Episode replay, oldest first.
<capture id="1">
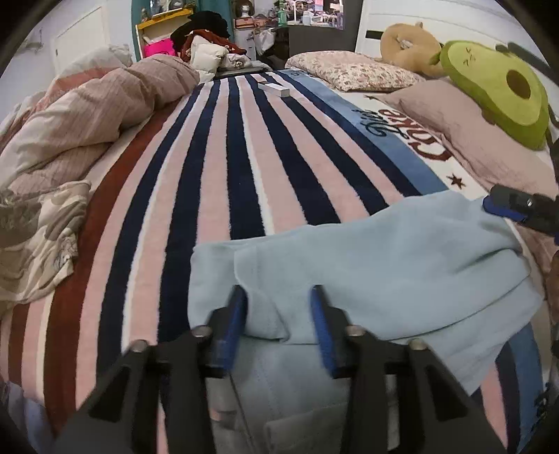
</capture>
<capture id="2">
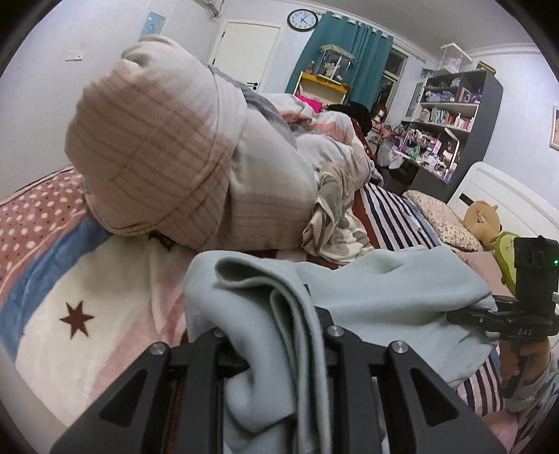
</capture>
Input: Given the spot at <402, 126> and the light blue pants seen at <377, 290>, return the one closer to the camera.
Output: the light blue pants seen at <377, 290>
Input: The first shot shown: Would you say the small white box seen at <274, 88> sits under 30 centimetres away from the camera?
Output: no
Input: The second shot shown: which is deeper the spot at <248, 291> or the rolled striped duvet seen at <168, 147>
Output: the rolled striped duvet seen at <168, 147>
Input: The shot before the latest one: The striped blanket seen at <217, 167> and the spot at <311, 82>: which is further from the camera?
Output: the spot at <311, 82>
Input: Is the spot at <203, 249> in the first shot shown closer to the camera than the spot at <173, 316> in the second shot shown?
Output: yes
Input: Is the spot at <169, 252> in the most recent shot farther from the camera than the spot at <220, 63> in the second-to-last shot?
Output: no
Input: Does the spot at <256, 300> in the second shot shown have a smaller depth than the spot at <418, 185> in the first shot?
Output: yes
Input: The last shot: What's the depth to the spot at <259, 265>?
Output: 8.7 centimetres
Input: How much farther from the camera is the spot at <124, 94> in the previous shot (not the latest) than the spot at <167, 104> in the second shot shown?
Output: 17.7 centimetres
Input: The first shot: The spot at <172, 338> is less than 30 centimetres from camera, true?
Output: yes
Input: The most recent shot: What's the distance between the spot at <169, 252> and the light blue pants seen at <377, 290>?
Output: 29.3 centimetres
